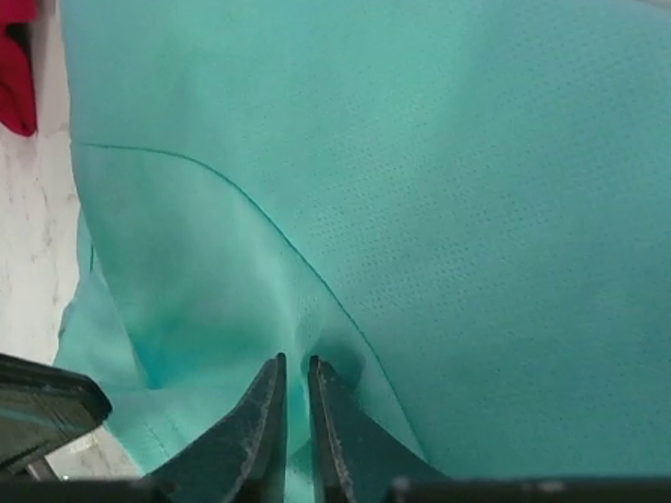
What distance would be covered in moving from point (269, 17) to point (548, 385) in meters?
0.12

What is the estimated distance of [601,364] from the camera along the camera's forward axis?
11.7 centimetres

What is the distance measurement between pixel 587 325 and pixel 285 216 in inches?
3.19

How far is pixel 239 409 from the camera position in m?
0.11

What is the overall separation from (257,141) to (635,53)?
9.5 cm

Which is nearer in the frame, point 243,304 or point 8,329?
point 243,304

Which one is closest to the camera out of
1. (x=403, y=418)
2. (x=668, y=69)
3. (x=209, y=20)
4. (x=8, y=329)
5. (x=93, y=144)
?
(x=668, y=69)

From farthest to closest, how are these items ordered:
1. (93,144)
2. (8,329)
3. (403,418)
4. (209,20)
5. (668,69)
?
(8,329) → (93,144) → (209,20) → (403,418) → (668,69)

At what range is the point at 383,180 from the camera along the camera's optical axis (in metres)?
0.14

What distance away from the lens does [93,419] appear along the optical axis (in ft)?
0.51

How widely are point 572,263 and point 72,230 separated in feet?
0.83

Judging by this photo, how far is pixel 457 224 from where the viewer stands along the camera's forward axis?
0.13 metres

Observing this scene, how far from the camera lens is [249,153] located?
169 mm

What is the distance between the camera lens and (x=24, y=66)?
285mm

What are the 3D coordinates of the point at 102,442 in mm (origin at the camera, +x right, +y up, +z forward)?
(-132, -108, 319)

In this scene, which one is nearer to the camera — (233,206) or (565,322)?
(565,322)

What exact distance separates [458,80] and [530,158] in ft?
0.08

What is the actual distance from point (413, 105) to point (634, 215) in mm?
53

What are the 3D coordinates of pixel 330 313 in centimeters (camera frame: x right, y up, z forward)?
(-0.1, -1.6, 15.5)

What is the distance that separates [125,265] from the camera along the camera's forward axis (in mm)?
224

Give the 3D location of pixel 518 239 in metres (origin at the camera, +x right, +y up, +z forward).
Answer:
(0.038, 0.002, 0.125)

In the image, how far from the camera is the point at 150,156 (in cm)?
20.0

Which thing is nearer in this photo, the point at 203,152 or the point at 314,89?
the point at 314,89
